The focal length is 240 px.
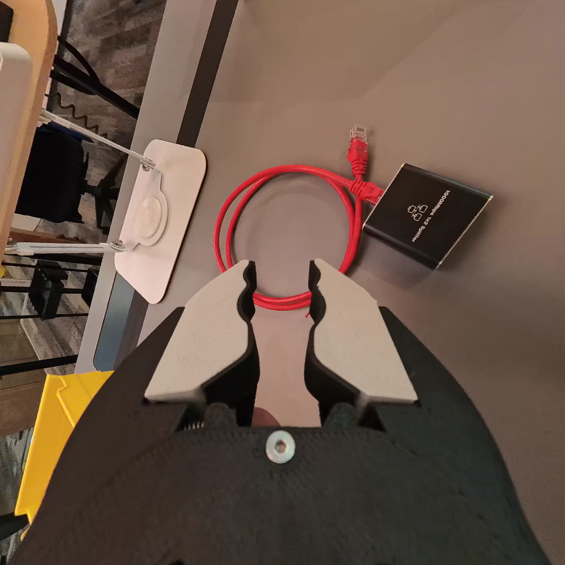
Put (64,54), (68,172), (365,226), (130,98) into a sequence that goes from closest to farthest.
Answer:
(365,226) → (68,172) → (130,98) → (64,54)

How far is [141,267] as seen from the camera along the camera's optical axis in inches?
14.53

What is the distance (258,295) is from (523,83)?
242mm

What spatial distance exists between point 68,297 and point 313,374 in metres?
3.156

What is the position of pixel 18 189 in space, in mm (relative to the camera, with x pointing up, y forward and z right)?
(85, 216, -240)

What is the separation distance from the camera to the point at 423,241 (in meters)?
0.156

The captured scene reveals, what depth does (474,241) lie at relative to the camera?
16.0cm

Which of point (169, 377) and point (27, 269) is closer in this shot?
point (169, 377)

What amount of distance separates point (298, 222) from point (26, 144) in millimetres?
246

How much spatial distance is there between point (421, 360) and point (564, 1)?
24.4cm

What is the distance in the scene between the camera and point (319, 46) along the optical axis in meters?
0.232

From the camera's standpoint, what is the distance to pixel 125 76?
203.7 centimetres

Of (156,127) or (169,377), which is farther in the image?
(156,127)

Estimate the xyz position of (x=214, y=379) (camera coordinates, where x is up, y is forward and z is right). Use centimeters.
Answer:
(-2.7, 6.6, -1.9)

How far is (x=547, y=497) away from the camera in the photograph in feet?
0.443

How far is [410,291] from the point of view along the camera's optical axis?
178mm

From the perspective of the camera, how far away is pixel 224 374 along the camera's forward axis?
0.067 m
